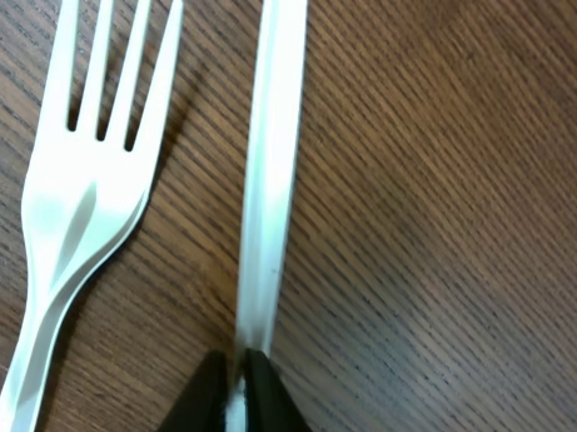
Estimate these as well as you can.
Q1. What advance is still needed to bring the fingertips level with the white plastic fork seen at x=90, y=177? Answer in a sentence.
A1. Looking down the gripper's axis, the fingertips are behind the white plastic fork seen at x=90, y=177 by 16 mm.

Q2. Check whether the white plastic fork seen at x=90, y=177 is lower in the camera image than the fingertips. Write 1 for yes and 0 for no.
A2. 0.

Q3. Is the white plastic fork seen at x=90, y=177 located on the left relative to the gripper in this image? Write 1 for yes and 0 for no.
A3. 1

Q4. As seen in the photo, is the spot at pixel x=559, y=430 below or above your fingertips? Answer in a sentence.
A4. The spot at pixel x=559, y=430 appears below the fingertips in the photo.

